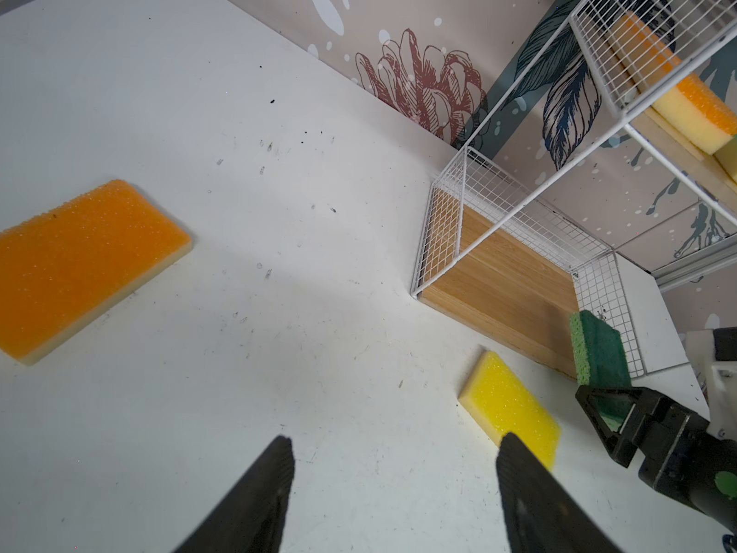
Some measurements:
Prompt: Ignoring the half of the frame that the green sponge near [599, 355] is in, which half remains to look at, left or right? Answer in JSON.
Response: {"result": "left"}

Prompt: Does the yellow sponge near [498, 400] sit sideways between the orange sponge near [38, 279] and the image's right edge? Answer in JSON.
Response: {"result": "yes"}

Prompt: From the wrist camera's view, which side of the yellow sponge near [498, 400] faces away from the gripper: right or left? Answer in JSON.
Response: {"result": "right"}

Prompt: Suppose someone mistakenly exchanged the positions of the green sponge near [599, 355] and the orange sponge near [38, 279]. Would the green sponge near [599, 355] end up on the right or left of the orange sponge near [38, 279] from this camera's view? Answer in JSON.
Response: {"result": "left"}

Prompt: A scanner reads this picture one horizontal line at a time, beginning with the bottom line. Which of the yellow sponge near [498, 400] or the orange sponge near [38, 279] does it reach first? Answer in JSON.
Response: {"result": "the yellow sponge"}

